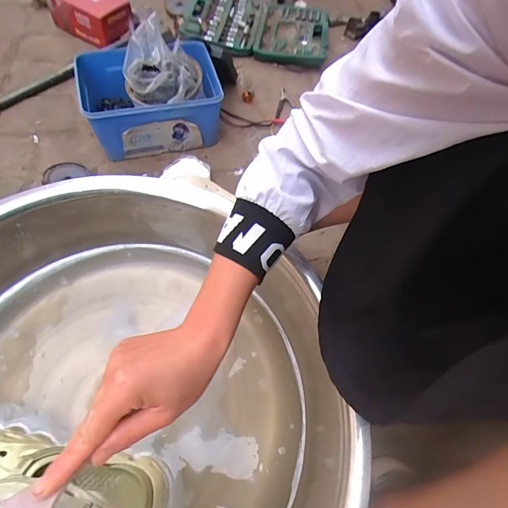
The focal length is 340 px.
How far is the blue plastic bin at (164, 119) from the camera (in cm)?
69.8
